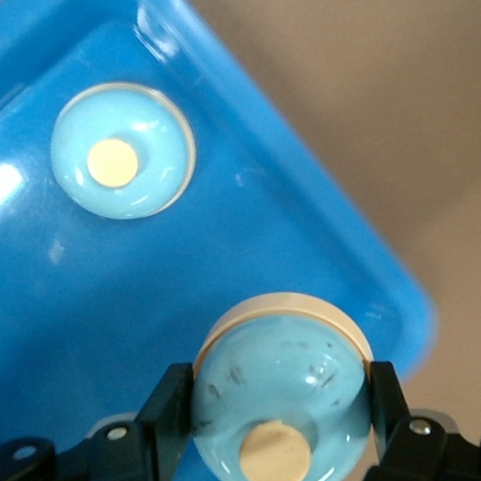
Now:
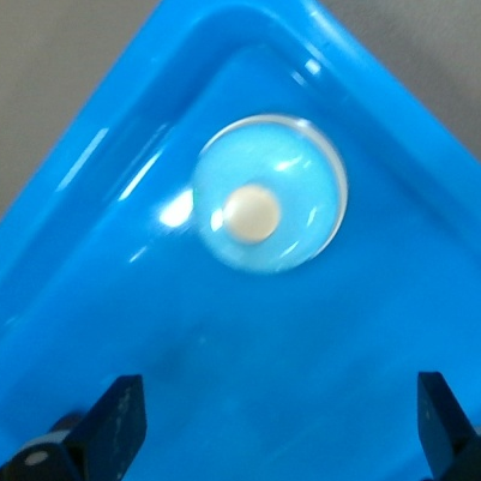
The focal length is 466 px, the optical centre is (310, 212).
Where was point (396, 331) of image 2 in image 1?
[231, 280]
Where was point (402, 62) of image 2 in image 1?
[246, 56]
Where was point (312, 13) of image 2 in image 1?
[174, 2]
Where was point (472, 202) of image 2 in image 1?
[293, 169]
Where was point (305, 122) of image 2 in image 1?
[161, 94]
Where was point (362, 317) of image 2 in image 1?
[203, 268]
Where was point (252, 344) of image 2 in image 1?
[99, 294]
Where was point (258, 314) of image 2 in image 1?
[106, 265]
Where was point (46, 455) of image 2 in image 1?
on the gripper
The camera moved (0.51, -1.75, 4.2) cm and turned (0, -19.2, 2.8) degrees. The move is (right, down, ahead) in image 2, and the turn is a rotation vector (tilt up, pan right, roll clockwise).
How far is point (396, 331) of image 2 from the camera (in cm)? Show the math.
Same point in image 1: (231, 280)
Lens distortion: small
Without the rotation = (231, 280) rotated by (0, 19.2, -2.8) degrees = (392, 280)
Shift in y = 280 − 331 = -51 px
Pixels from centre = 280 − 212 = 68 px
Depth = (focal length × move down − pixels from centre × move ahead) ÷ shift = (466 × (-1.75) − 68 × 4.2) ÷ (-51) = (-815.5 − 285.6) ÷ (-51) = -1101.1 ÷ (-51) = 21.6 cm
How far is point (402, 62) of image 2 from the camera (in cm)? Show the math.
Same point in image 1: (246, 56)
Lens distortion: small
Without the rotation = (246, 56) rotated by (0, 19.2, -2.8) degrees = (396, 54)
Shift in y = 54 − 62 = -8 px, too small to triangulate
Depth by eye ≈ 18.4 cm
